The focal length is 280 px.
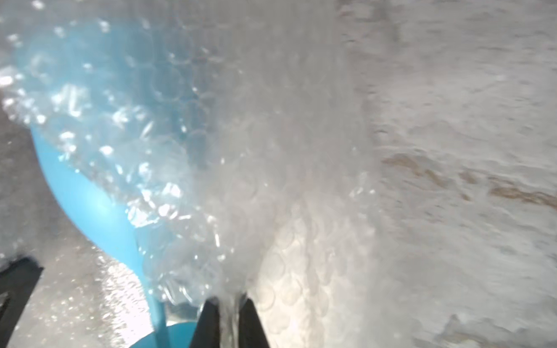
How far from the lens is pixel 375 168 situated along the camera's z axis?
0.174 metres

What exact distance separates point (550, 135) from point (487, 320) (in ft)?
0.321

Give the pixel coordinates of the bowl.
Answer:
(104,84)

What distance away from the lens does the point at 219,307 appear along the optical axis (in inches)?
3.50

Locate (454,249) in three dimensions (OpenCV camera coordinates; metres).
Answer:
(0.095, 0.039, 0.177)

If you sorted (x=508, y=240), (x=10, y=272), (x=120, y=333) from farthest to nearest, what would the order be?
(x=120, y=333)
(x=508, y=240)
(x=10, y=272)

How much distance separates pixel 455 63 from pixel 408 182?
0.210 feet

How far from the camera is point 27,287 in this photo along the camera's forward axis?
146 millimetres

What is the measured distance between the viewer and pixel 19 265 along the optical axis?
5.53 inches

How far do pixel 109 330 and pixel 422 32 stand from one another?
0.895ft

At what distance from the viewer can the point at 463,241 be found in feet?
0.579

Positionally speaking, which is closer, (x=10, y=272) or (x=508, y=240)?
(x=10, y=272)

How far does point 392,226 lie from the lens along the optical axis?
17.8 centimetres

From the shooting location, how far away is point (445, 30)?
16.4cm

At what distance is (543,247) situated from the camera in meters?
0.174

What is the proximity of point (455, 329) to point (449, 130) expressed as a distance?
0.105 metres

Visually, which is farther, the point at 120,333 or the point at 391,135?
the point at 120,333

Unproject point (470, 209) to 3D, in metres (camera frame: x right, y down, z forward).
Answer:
(0.103, 0.017, 0.174)
